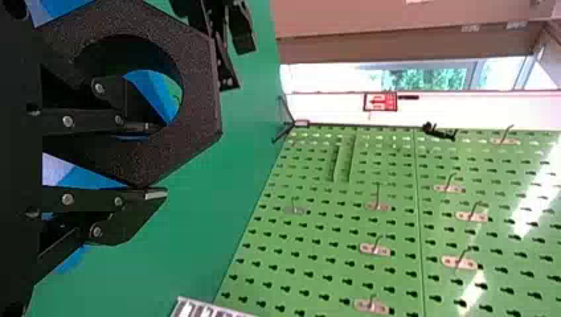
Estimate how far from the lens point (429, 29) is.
Roughly 236 cm.

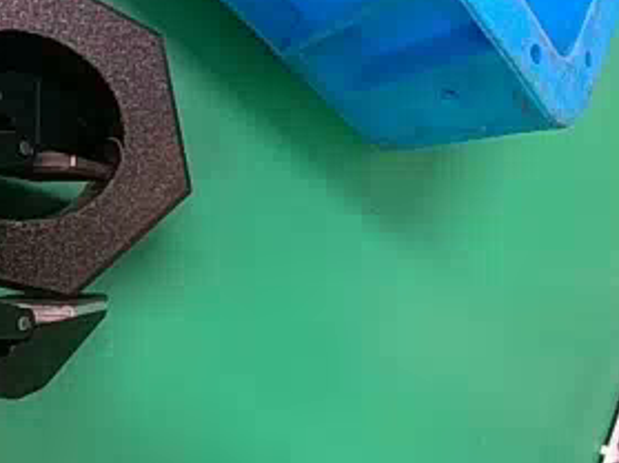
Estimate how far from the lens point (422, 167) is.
Roughly 27 cm.

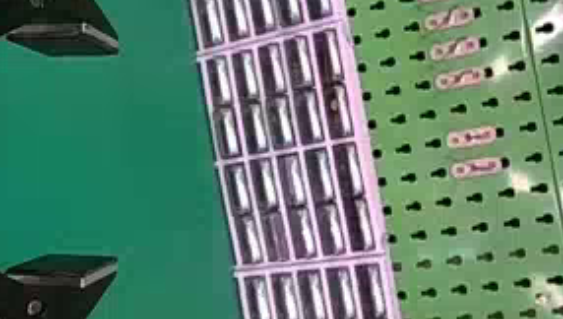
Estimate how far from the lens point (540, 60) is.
Roughly 65 cm.

